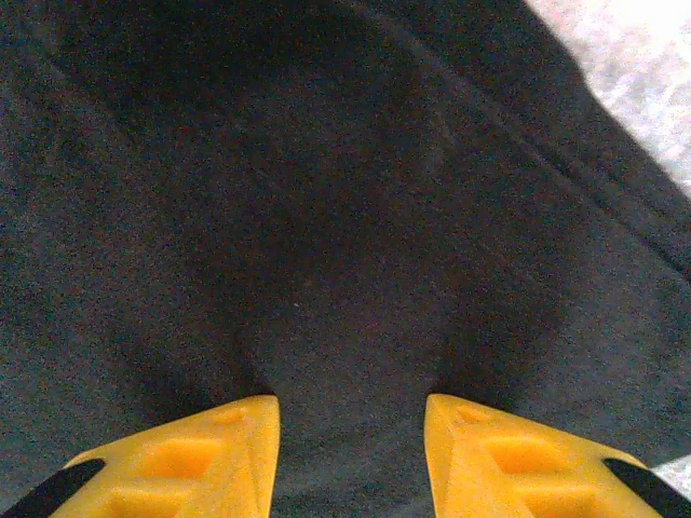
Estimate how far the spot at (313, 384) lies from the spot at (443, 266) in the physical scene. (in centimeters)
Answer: about 3.7 cm
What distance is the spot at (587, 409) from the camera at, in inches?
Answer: about 3.8 in
